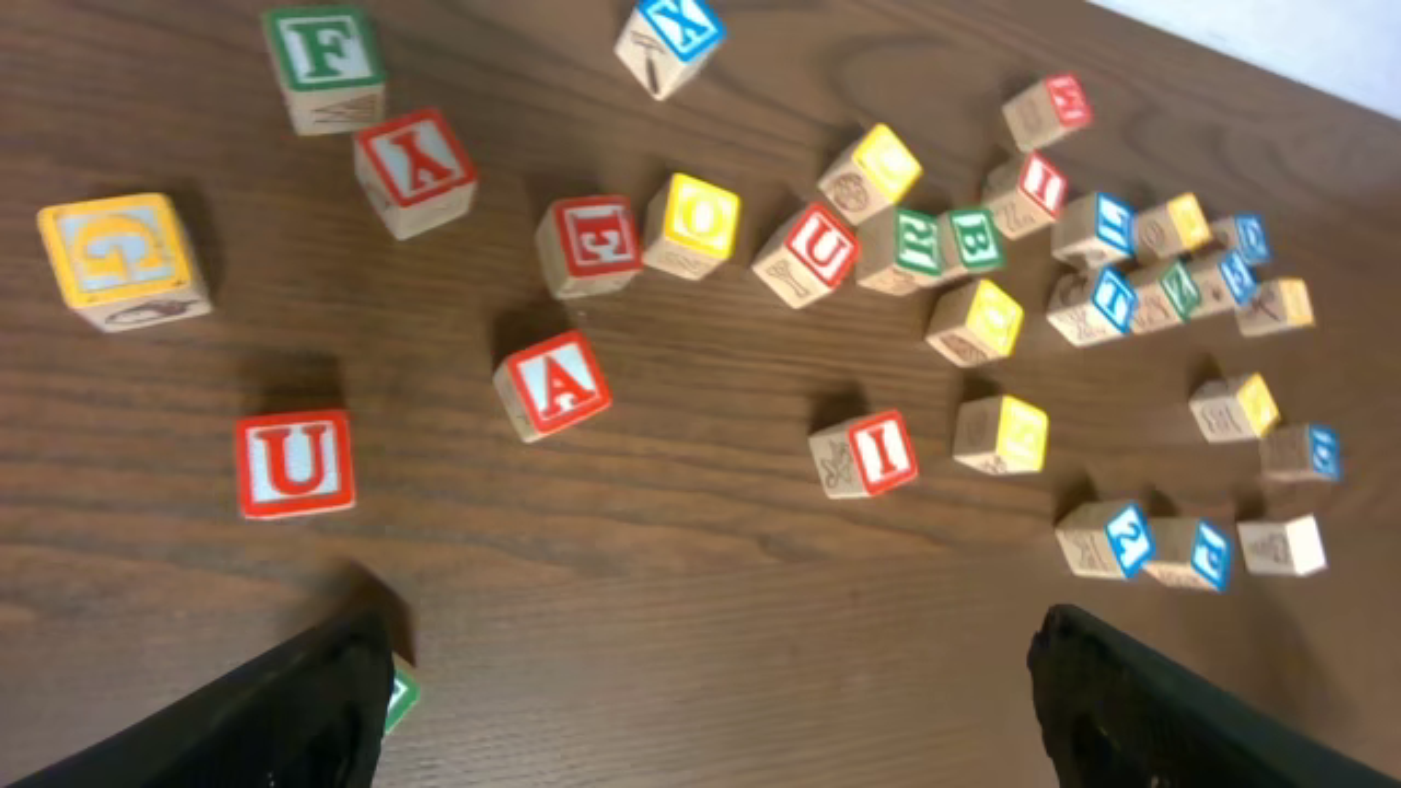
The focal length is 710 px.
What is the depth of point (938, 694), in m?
0.330
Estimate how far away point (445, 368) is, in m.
0.263
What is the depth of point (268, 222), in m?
0.246
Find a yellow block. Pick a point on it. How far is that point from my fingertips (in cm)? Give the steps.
Where the fingertips would meet: at (699, 646), depth ≈ 9.5 cm
Yellow block: at (703, 206), depth ≈ 28.4 cm
Ahead = object depth − fingertip depth = 28.4 − 9.5 = 18.9 cm
Right of the fingertips ≈ 0.0 cm
Down from the fingertips ≈ -10.9 cm
Distance = √(ahead² + right² + down²) = √(18.9² + 0.0² + (-10.9)²) = 21.8 cm
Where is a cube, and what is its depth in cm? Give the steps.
Location: (294, 445)
Edge pixels: (289, 415), (300, 515)
Size in pixels = √((300 − 289)² + (515 − 415)²) = 101 px
Real size ≈ 3.0 cm
Depth = focal length × real size / size in pixels = 710 × 3.0 / 101 = 21.1 cm
